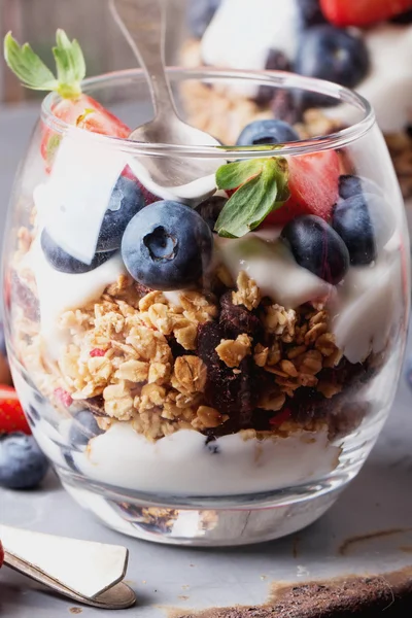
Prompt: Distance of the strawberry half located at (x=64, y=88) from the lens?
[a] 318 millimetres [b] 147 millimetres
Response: [a]

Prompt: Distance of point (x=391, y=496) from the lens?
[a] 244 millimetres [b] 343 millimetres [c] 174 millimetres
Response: [b]

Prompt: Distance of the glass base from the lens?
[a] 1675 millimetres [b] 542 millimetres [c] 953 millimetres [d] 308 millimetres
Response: [d]

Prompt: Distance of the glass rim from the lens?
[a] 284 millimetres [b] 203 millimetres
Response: [a]

